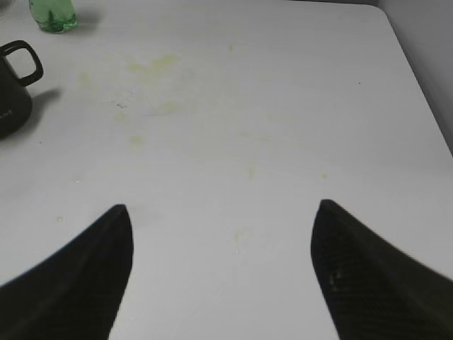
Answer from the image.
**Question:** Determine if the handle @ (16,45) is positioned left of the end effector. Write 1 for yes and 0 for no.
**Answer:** 1

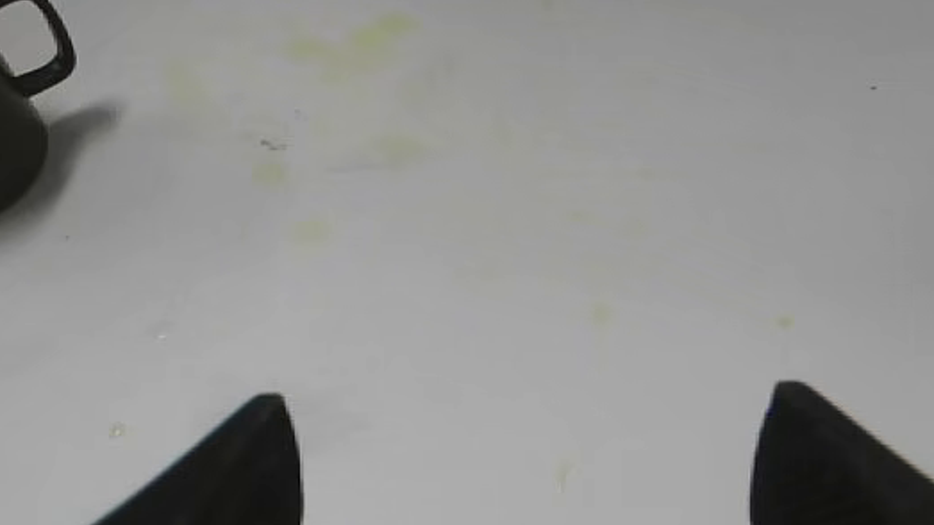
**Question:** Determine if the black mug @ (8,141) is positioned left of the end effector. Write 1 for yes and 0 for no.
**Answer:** 1

